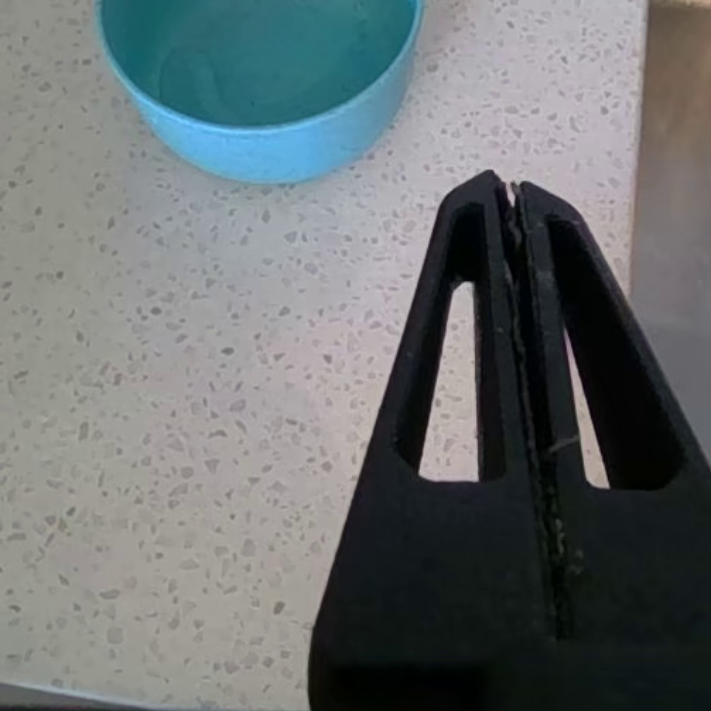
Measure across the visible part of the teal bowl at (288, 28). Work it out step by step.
Physical size ~ 12.3 cm
Edge pixels: (99, 28), (419, 28)
Size in pixels = 419 - 99 = 320 px
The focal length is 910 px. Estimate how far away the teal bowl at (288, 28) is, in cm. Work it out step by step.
Distance from the camera = focal length * physical size / size in pixels = 910 * 12.3 / 320 = 35.0 cm
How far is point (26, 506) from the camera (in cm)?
31.1
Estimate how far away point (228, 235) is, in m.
0.35
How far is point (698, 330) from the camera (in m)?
0.48
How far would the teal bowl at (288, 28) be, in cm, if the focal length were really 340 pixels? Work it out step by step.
Distance from the camera = focal length * physical size / size in pixels = 340 * 12.3 / 320 = 13.1 cm
